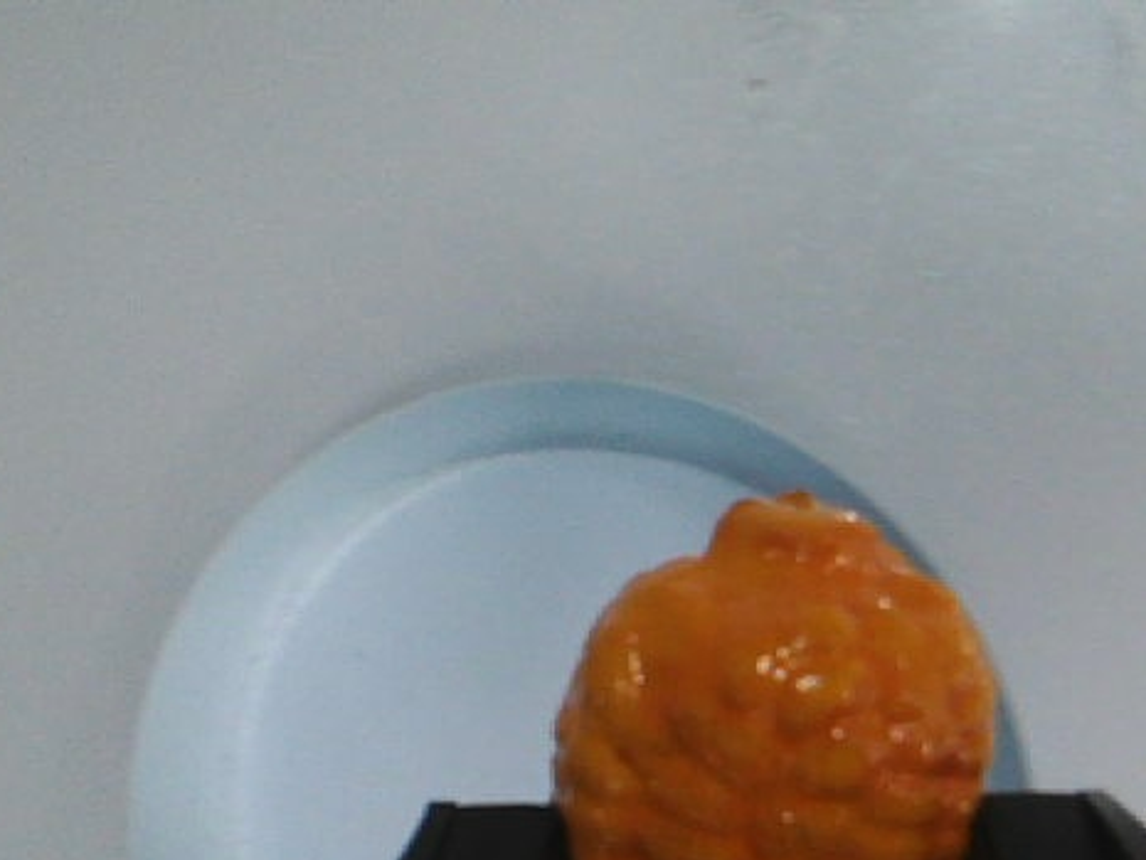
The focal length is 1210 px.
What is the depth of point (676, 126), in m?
0.260
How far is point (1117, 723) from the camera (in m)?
0.244
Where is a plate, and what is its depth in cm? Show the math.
Pixel: (370, 651)
Opposite edges: (134, 855), (744, 419)
Apparent size = √((744 - 134)² + (855 - 419)²) = 750 px
Real size ≈ 15.9 cm
Distance from the camera = focal length · real size / apparent size = 1210 · 15.9 / 750 = 25.7 cm
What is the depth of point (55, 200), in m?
0.276
